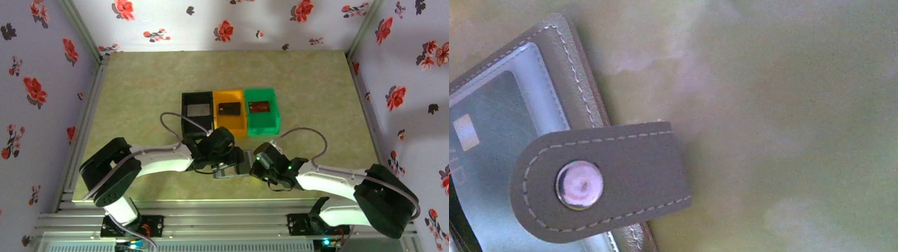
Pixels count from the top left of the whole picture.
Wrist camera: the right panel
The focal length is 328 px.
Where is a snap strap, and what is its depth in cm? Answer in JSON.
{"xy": [600, 181], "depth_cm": 6.6}
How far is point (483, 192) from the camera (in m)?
0.111
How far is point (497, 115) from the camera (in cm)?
10.4
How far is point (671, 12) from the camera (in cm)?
8.3
